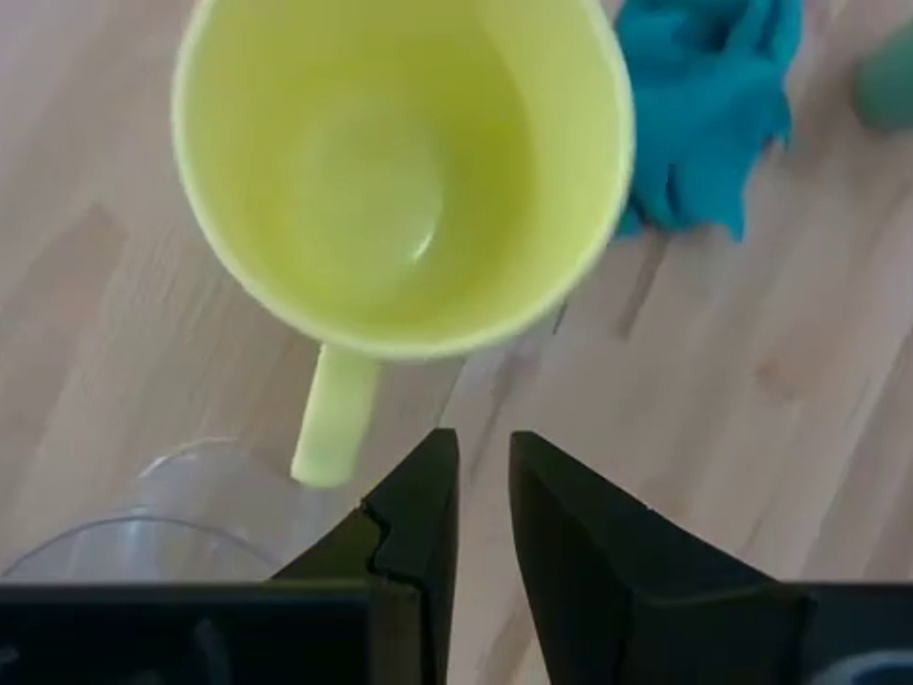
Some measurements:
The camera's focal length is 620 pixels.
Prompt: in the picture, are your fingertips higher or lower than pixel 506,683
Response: higher

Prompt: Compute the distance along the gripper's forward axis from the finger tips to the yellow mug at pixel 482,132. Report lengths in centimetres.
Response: 5.8

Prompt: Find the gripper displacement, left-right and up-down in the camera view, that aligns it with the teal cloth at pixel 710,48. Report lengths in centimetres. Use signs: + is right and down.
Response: [+13.9, -9.5]

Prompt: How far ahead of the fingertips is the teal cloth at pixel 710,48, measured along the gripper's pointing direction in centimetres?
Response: 26.5

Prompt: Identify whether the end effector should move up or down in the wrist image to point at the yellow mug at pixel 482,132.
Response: up

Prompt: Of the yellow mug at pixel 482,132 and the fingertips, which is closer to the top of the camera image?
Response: the yellow mug at pixel 482,132

